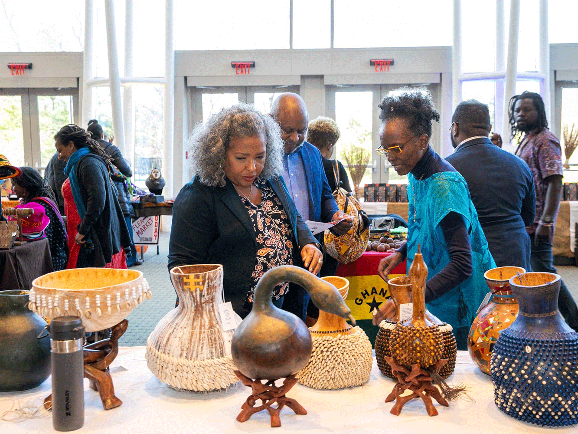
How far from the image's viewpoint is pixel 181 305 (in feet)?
4.28

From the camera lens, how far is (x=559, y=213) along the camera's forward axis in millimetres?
6611

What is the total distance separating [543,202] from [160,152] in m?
7.97

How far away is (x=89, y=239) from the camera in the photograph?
3740 millimetres

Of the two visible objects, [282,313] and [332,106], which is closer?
[282,313]

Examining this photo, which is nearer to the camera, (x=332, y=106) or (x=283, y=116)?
(x=283, y=116)

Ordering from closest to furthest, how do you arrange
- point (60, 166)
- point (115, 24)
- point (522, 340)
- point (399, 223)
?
1. point (522, 340)
2. point (399, 223)
3. point (60, 166)
4. point (115, 24)

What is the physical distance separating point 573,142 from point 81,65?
867 cm

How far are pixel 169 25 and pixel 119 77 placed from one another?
52.4 inches

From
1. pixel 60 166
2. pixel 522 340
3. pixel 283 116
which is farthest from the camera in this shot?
pixel 60 166

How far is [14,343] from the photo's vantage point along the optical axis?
1.26 m

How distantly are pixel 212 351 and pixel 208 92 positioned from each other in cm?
922

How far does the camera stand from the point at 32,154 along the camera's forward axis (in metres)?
10.1

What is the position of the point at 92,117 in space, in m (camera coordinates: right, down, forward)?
(-3.62, -1.83, 9.51)

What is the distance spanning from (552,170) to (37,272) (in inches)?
144

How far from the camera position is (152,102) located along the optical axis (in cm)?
980

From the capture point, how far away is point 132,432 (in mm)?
1123

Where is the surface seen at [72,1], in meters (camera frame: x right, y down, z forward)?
(-4.21, -4.19, 10.04)

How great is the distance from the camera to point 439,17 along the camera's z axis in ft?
31.1

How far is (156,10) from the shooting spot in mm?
9742

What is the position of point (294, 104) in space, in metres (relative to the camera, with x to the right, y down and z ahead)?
(0.02, -0.53, 2.44)

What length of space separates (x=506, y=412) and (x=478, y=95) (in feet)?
29.5

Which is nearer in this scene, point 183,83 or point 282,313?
point 282,313
